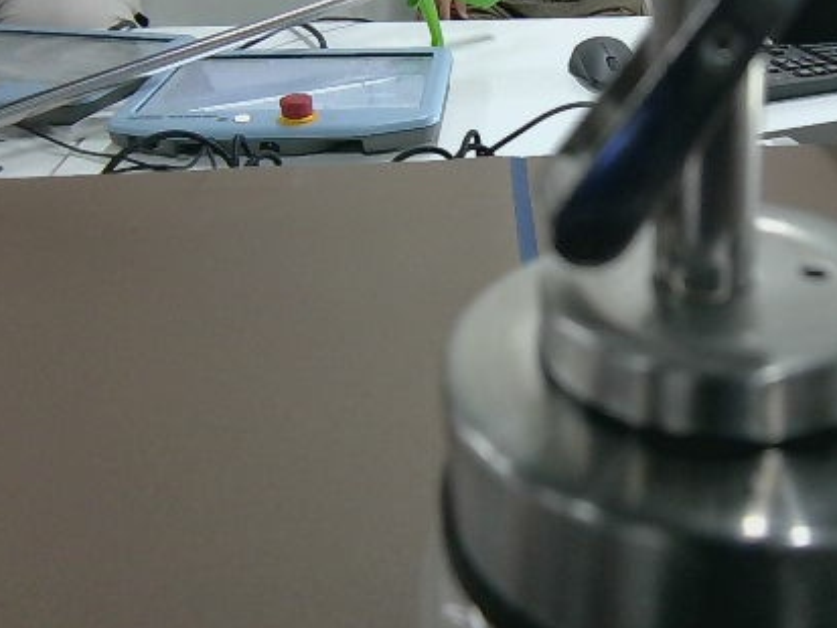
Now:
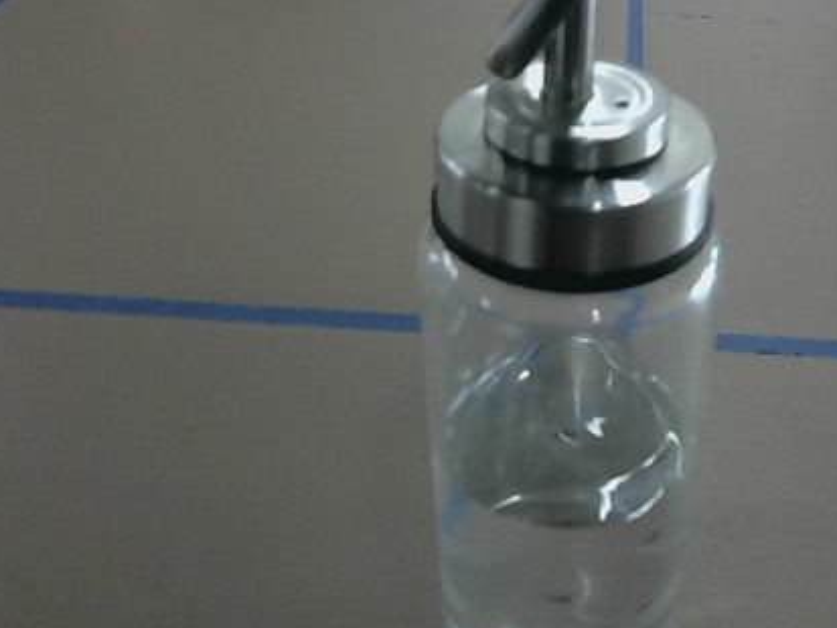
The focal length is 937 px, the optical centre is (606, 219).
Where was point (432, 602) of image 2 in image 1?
out of view
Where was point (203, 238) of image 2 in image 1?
out of view
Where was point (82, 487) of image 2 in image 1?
out of view
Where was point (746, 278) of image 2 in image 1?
hidden
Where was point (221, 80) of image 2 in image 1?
[1, 381]
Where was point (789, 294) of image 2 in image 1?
hidden
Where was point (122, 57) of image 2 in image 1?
out of view
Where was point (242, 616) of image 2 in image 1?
out of view
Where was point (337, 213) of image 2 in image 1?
[158, 583]
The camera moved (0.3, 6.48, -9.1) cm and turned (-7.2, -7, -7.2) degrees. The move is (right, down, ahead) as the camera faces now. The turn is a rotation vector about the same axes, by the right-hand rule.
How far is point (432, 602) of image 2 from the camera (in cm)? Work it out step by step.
In image 1: out of view, so can't triangulate
Depth ≈ 27.3 cm
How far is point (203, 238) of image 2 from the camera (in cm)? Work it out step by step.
In image 1: out of view, so can't triangulate
Depth ≈ 40.5 cm
